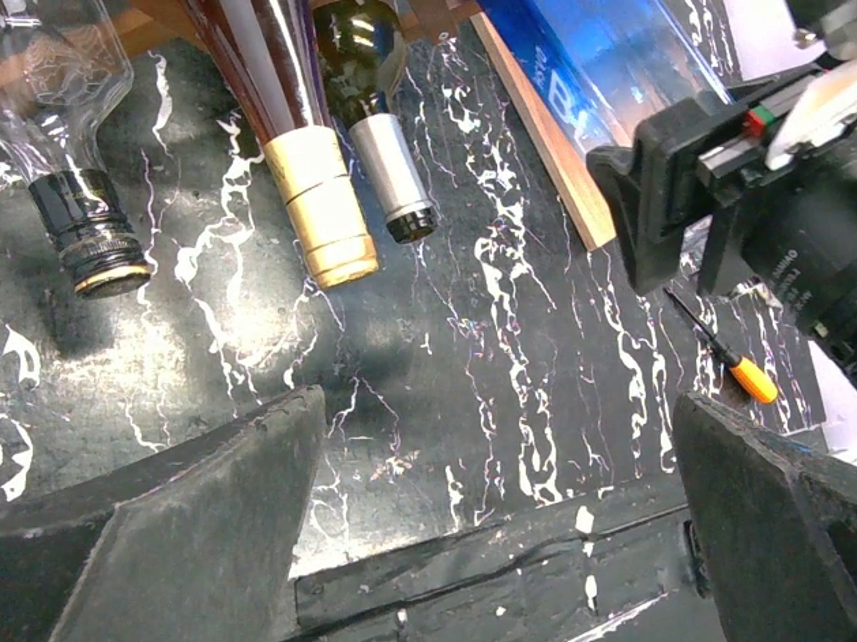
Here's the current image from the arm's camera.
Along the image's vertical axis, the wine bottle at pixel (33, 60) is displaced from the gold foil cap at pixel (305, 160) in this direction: up.
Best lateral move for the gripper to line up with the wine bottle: left.
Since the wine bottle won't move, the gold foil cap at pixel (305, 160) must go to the left in the image to meet it.
